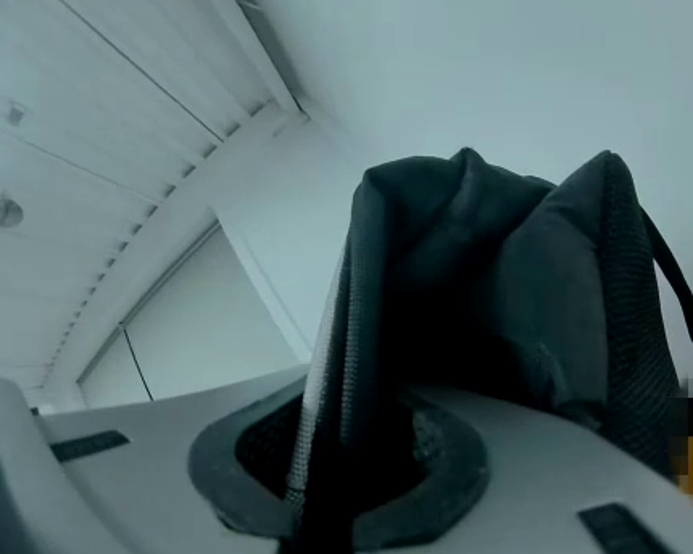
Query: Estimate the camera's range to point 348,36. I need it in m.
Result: approx. 0.518 meters
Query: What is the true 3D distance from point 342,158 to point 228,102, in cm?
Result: approx. 84.2 centimeters
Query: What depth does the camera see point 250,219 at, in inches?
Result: approx. 58.9 inches
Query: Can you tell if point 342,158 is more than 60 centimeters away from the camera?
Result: yes
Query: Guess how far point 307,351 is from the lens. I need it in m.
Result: approx. 1.363 meters
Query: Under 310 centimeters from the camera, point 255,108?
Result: yes
